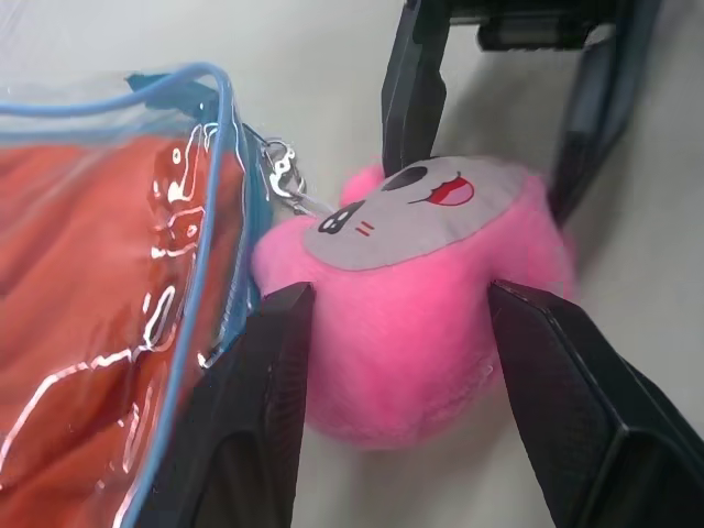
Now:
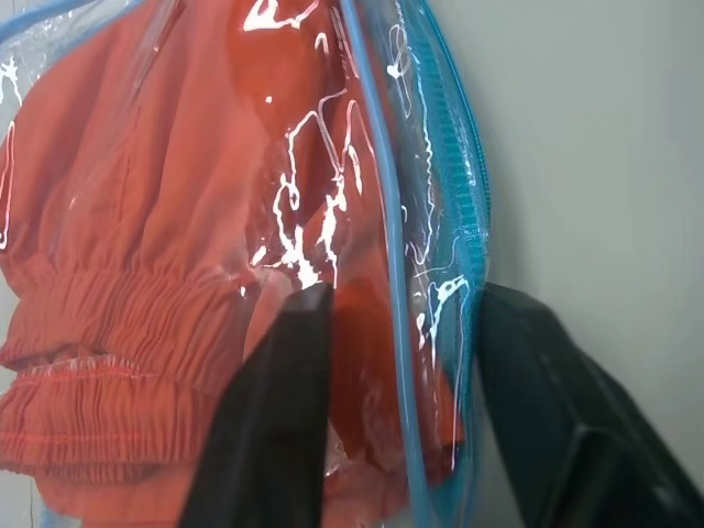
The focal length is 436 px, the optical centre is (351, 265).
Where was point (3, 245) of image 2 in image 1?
out of view
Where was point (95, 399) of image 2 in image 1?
out of view
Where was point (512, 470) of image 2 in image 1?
on the gripper
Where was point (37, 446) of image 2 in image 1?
out of view
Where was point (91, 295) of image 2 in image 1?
out of view
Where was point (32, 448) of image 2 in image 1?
out of view
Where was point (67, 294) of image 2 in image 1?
out of view
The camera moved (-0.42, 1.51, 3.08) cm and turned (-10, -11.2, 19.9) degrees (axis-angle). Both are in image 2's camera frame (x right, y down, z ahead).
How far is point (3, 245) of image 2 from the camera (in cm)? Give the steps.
In image 1: out of view, so can't triangulate
Depth by eye ≈ 14.6 cm
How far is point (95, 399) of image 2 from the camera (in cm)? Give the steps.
In image 1: out of view, so can't triangulate
Depth by eye ≈ 11.3 cm
